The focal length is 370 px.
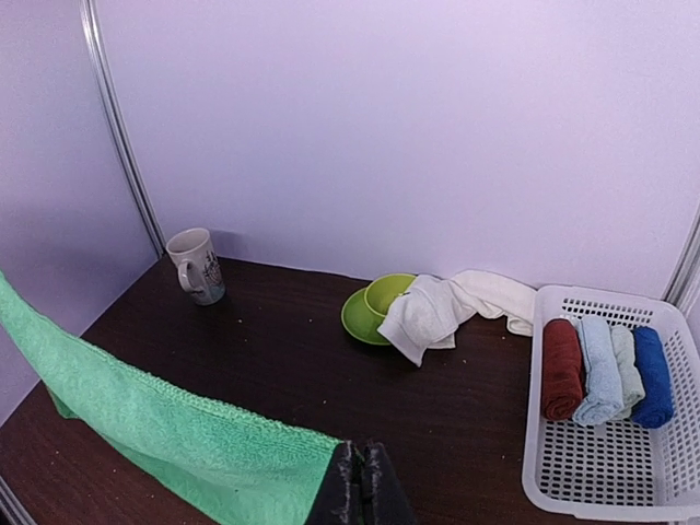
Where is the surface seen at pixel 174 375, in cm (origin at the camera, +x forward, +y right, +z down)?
(57.0, -31.4, 20.0)

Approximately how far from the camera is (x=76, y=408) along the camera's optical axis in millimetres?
170

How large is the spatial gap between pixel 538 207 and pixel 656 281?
278 millimetres

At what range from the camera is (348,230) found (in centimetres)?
69.2

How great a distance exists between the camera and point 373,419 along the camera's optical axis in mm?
487

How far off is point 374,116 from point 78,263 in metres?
0.728

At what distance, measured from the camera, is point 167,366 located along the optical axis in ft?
1.923

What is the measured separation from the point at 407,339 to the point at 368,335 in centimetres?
8.0

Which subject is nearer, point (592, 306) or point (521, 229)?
point (592, 306)

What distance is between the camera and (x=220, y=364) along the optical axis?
0.587 meters

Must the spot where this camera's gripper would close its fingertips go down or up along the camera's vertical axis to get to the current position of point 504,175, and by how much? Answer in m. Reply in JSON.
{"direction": "up", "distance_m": 0.184}

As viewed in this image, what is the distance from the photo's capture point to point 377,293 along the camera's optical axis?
0.642m

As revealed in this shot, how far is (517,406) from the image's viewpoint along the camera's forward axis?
1.553 ft

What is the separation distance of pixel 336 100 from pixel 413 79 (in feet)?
0.428

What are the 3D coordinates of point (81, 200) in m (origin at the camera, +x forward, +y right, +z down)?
(0.684, -0.629, -0.136)

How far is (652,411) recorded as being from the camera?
35.7cm

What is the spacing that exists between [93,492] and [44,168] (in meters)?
0.634

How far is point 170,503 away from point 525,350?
585mm

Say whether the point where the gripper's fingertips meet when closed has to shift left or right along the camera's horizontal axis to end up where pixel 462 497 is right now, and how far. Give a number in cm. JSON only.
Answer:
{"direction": "right", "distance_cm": 12.9}

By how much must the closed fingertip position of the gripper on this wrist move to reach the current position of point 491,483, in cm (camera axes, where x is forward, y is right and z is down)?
(29.3, 16.9, 22.6)

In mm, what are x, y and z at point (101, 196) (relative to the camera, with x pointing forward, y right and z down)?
(737, -610, -153)

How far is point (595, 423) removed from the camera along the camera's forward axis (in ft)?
1.322

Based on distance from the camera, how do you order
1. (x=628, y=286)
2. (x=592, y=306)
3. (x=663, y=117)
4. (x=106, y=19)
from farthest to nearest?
(x=106, y=19), (x=628, y=286), (x=592, y=306), (x=663, y=117)

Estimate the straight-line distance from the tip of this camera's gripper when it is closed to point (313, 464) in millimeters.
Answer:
30

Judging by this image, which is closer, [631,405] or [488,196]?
[631,405]

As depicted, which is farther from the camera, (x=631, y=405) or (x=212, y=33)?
(x=212, y=33)

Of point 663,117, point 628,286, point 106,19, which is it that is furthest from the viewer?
point 106,19
